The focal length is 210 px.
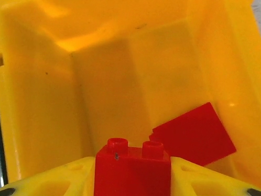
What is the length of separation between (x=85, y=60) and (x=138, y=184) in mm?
120

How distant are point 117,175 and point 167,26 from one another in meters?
0.123

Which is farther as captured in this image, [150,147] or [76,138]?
[76,138]

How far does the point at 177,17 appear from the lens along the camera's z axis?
6.15 inches

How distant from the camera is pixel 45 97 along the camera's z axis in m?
0.126

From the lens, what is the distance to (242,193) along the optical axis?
0.205 ft

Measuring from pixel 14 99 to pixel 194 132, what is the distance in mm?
100

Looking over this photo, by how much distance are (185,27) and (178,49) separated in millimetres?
18

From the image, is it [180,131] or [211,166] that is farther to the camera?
[211,166]

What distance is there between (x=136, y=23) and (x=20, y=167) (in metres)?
0.118

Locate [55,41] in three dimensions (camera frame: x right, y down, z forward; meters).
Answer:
(-0.054, -0.041, 0.145)

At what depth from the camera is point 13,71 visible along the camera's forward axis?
0.341 ft

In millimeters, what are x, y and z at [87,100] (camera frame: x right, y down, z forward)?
(-35, 2, 170)

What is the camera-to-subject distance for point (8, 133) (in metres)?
0.096

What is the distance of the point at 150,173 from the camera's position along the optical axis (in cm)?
8.0

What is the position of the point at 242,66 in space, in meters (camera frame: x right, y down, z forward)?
(0.045, -0.013, 0.082)

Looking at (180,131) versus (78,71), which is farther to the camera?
(78,71)

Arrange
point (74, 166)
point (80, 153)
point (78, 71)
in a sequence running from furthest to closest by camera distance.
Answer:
point (78, 71)
point (80, 153)
point (74, 166)

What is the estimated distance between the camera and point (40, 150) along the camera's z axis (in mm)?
112

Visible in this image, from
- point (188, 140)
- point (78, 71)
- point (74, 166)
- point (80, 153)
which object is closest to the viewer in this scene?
point (74, 166)

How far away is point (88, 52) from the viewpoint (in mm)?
173

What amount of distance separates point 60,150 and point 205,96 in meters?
0.108

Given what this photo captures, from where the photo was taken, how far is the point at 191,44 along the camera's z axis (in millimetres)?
158
